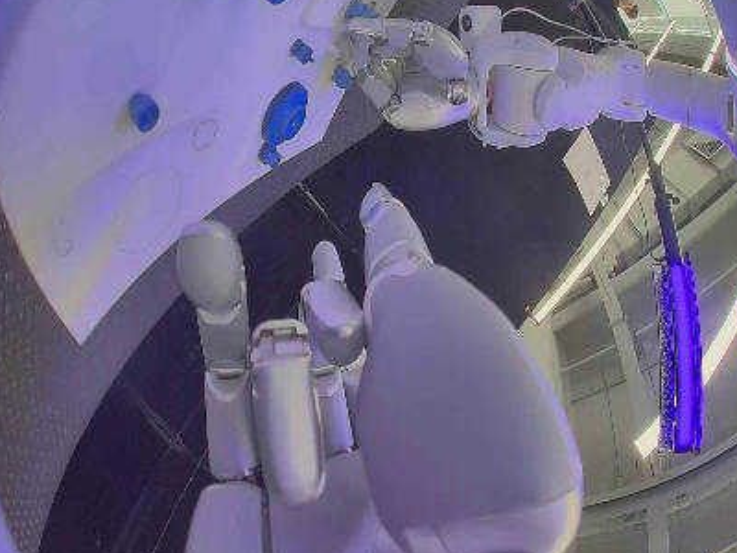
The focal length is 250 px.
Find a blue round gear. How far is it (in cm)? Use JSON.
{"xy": [286, 113], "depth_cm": 20.9}
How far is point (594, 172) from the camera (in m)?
0.97
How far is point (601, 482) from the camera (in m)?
1.89
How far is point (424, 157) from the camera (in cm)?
100.6
